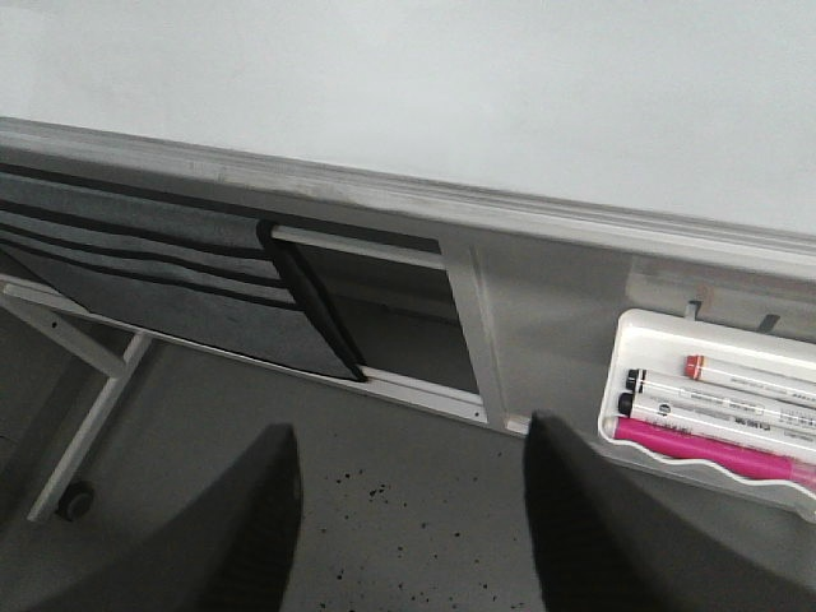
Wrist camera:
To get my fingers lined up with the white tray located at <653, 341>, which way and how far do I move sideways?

right by 14.9 cm

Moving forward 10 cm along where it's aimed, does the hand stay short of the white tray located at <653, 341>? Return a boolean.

true

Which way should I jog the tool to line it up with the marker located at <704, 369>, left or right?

right

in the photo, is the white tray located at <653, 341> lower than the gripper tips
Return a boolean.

false

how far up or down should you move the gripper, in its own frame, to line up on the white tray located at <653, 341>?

down by 9.1 cm

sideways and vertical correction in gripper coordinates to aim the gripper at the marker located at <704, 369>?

right by 17.3 cm and down by 10.1 cm

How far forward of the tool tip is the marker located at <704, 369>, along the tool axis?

22.8 cm

